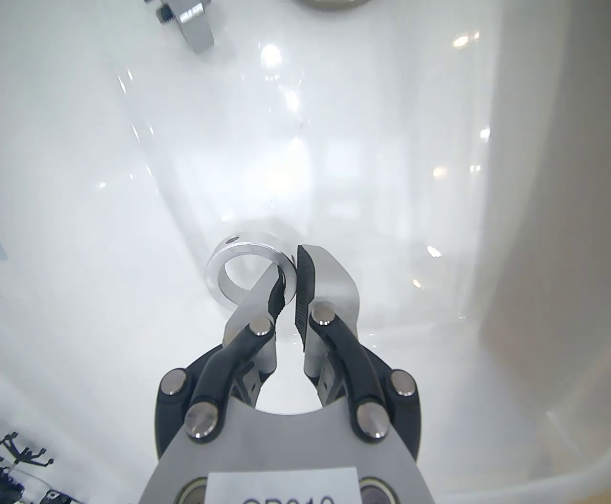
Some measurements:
[request] How far is the spot at pixel (x=352, y=219) from where the picture was taken in centimeters? Answer in a sentence.
[reply] It's about 13.2 centimetres away.
[request] depth of the spot at pixel (x=45, y=184)
[centimeters] Tell me briefly.
[reply] 13.6 centimetres.
[request] If I'm looking through this camera, how far away is the spot at pixel (x=152, y=388) in centimeters? Tell me briefly.
[reply] Roughly 20.8 centimetres from the viewpoint.
[request] Can you tell how far the spot at pixel (x=127, y=56) is from the camera in centimeters? Tell me briefly.
[reply] 10.4 centimetres or so.
